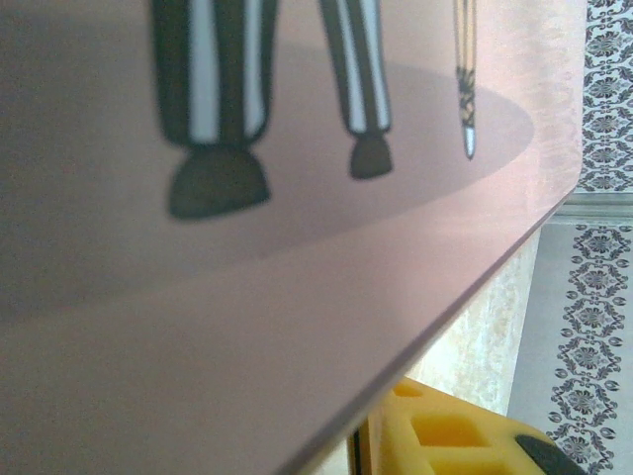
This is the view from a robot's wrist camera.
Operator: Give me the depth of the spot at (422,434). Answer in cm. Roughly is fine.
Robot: 6 centimetres
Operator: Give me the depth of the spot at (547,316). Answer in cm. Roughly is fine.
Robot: 58 centimetres
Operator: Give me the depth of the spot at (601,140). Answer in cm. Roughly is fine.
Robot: 52 centimetres
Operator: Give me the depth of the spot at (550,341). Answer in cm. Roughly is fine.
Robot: 56 centimetres
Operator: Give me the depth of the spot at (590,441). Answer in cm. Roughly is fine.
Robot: 48 centimetres
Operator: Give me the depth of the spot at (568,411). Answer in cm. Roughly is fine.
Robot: 51 centimetres
